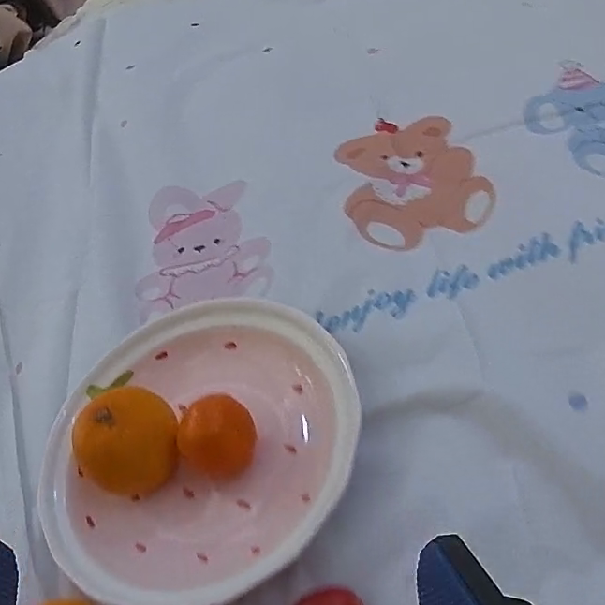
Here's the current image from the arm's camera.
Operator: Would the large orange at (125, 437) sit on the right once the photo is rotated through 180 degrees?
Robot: Yes
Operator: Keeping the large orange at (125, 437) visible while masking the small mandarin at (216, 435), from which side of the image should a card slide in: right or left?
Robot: Right
